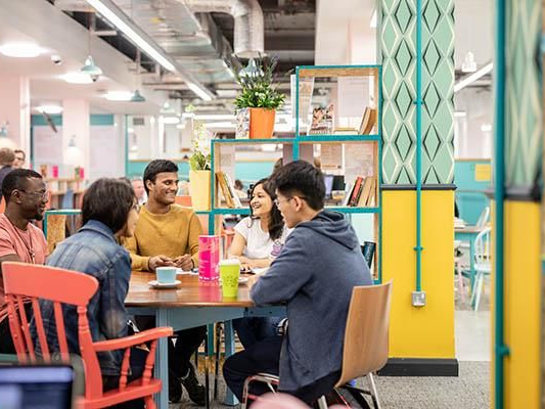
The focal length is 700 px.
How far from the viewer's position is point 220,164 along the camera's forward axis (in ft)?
15.0

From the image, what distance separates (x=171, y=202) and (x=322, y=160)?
4.19ft

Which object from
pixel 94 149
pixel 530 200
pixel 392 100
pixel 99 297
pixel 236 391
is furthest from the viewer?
pixel 94 149

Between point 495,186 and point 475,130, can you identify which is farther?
point 475,130

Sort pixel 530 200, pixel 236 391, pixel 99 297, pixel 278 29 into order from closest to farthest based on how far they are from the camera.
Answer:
pixel 530 200 < pixel 99 297 < pixel 236 391 < pixel 278 29

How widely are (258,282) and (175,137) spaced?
18.4 m

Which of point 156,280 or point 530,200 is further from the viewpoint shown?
point 156,280

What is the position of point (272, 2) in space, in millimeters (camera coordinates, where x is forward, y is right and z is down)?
(11471, 0, -3325)

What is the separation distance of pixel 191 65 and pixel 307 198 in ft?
33.6

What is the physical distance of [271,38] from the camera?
14166 mm

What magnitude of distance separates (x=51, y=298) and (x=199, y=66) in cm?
1065

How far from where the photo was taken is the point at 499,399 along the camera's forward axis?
1.91 meters

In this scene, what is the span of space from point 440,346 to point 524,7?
3169 millimetres

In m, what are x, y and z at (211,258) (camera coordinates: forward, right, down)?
(3.21, -0.28, 0.25)

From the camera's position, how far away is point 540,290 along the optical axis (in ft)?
5.08

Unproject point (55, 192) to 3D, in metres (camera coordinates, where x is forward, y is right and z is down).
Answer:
(11.85, -3.71, -0.20)

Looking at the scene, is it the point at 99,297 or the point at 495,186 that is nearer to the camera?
the point at 495,186

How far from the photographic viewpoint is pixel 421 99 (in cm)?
442

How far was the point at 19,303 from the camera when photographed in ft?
8.13

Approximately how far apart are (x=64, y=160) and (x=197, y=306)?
11.6 metres

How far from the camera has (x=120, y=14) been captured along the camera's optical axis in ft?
22.5

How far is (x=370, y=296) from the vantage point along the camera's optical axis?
2.48 meters

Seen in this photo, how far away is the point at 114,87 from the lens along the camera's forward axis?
40.8 feet
